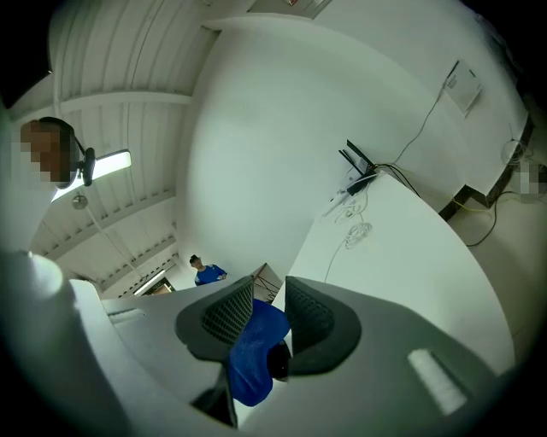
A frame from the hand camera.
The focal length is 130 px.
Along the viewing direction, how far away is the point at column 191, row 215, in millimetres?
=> 1931 mm
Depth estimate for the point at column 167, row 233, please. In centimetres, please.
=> 265.1 cm
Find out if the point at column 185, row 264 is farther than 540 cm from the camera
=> No
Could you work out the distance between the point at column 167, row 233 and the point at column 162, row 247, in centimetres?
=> 40.2 cm
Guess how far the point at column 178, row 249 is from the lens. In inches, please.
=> 126.2 in
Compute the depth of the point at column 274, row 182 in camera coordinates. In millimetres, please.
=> 1040 mm
